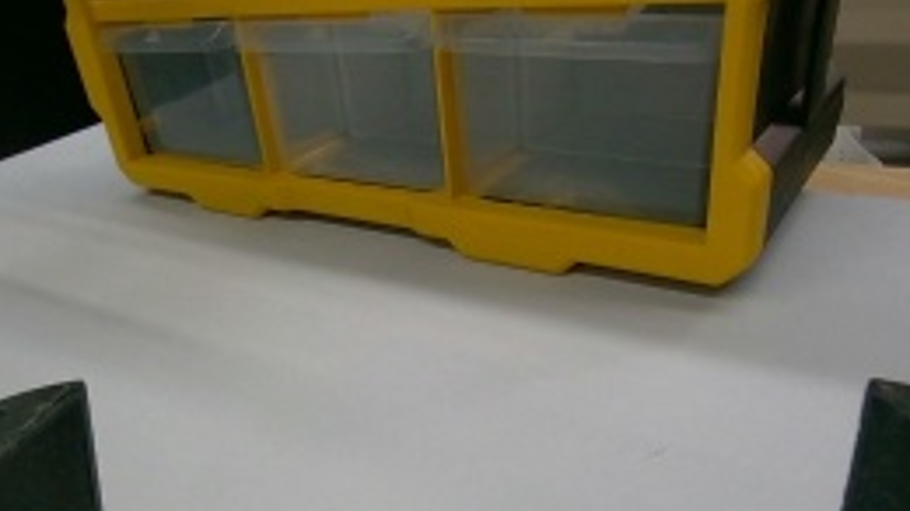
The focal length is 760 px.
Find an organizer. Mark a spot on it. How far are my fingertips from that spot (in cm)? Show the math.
Where the fingertips would meet: at (460, 414), depth ≈ 11.2 cm
Organizer: at (554, 103), depth ≈ 30.5 cm
Ahead = object depth - fingertip depth = 30.5 - 11.2 = 19.3 cm
Right of the fingertips ≈ 5.3 cm
Down from the fingertips ≈ -11.1 cm
Distance = √(ahead² + right² + down²) = √(19.3² + 5.3² + (-11.1)²) = 22.9 cm
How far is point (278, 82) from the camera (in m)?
0.387
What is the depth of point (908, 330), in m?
0.262
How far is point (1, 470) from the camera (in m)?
0.075
